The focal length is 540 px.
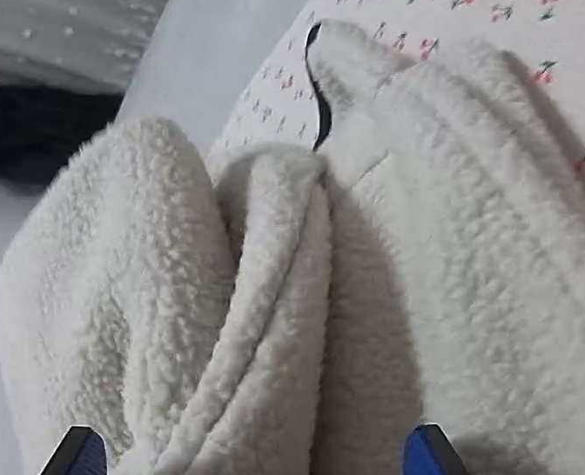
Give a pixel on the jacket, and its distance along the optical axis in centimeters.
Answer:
[469,292], 14.1 centimeters

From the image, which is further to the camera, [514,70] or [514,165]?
[514,70]

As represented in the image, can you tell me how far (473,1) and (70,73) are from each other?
227.7 centimetres

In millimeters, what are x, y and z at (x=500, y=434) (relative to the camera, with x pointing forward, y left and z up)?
(123, -54, -49)

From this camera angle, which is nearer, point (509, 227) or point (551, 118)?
point (509, 227)

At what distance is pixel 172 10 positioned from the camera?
3.667ft

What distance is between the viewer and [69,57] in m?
2.102

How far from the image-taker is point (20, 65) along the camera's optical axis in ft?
6.811

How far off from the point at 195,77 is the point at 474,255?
0.650 meters

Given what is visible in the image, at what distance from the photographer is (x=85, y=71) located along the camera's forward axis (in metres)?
2.165

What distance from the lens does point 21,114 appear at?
2.015 m

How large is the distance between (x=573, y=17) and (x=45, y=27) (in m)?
2.284

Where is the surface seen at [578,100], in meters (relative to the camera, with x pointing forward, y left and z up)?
(0.172, -0.104, 0.052)

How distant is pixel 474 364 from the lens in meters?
0.135

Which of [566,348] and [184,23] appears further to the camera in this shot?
[184,23]

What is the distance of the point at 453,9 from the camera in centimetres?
25.3

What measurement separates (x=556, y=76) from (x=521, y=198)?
0.269ft

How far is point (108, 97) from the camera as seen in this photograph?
227.7 centimetres
